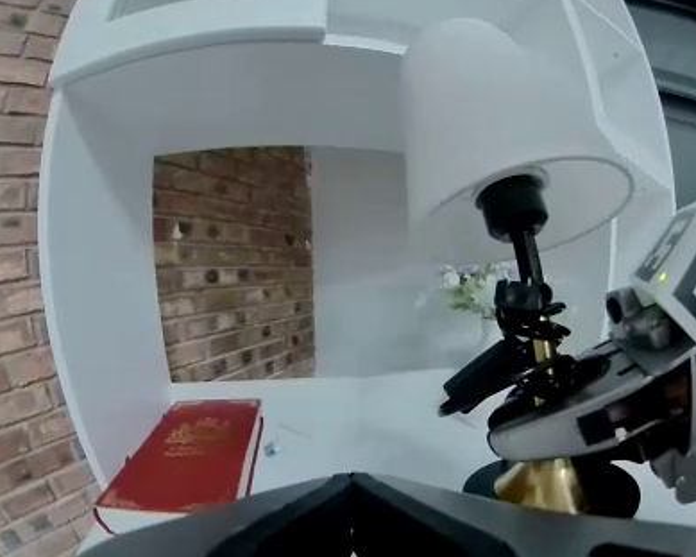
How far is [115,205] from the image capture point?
31.2 cm

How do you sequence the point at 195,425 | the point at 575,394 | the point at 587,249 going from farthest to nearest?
the point at 587,249 → the point at 195,425 → the point at 575,394

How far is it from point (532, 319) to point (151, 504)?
383 millimetres

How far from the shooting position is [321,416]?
454mm

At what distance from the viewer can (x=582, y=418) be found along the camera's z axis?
0.102 metres

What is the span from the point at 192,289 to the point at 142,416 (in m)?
0.340

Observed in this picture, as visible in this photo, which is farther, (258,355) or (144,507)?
(258,355)

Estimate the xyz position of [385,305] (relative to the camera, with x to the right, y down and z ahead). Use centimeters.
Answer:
(13.0, 9.1, 92.6)

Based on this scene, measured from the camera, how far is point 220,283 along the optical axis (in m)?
0.666

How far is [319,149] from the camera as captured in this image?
3.293 ft

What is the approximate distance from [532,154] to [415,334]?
32.62 inches

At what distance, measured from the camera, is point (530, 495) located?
0.384 feet

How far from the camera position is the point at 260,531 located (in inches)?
1.90

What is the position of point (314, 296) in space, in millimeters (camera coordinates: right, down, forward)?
(-131, 67, 1035)

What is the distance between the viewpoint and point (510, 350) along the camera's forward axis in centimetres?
15.8

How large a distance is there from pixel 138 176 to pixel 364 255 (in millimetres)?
703

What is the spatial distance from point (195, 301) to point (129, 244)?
0.280m

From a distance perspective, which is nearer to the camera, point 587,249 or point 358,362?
point 587,249

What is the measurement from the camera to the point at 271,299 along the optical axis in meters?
0.830

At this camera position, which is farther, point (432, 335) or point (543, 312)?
point (432, 335)

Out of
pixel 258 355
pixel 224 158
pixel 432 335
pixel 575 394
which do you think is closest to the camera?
pixel 575 394

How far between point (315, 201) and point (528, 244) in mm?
923

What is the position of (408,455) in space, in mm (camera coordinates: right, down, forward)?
(94, 264, 344)
